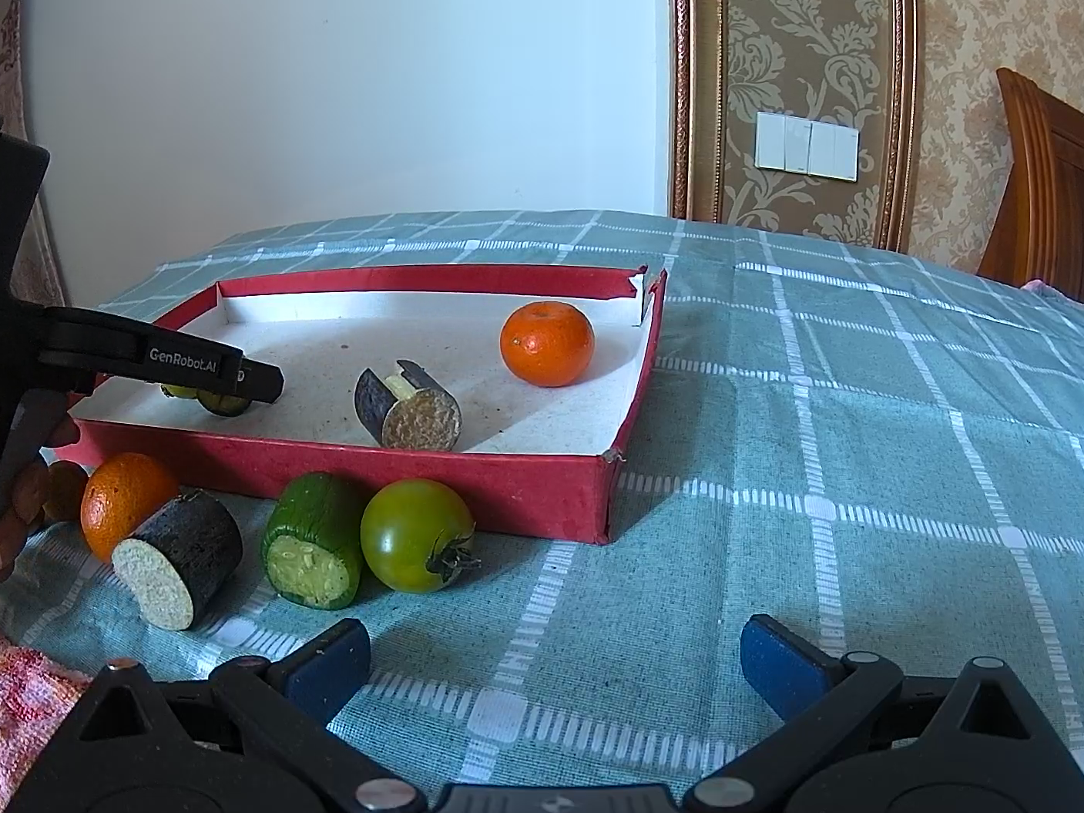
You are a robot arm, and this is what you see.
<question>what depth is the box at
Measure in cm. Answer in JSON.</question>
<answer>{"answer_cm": 17.1}</answer>
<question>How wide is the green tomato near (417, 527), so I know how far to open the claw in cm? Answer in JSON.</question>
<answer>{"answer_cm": 3.3}</answer>
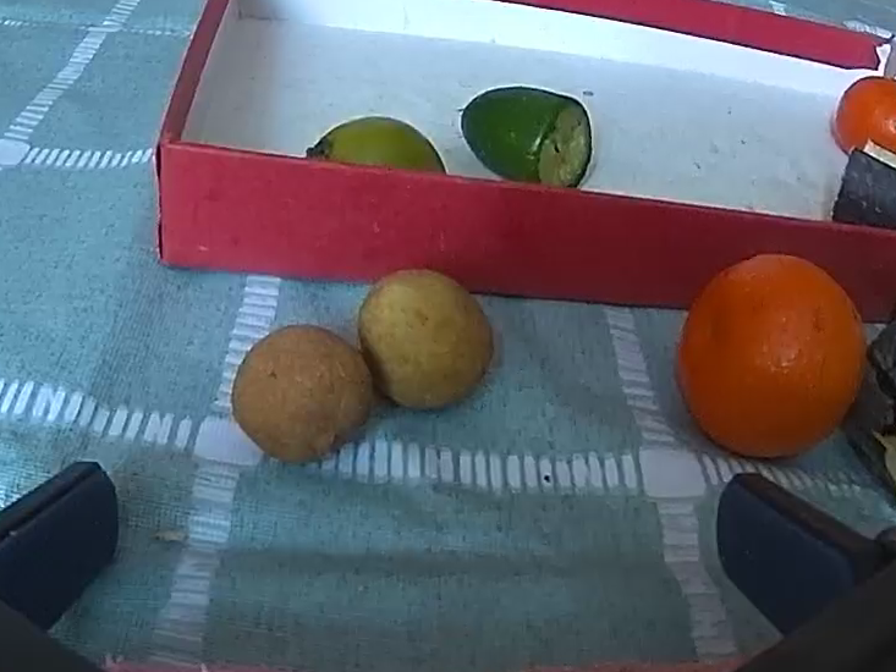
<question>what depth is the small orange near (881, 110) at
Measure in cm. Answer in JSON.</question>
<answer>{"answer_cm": 32.0}</answer>
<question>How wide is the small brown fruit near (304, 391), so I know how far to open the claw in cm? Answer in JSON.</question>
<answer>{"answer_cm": 2.6}</answer>
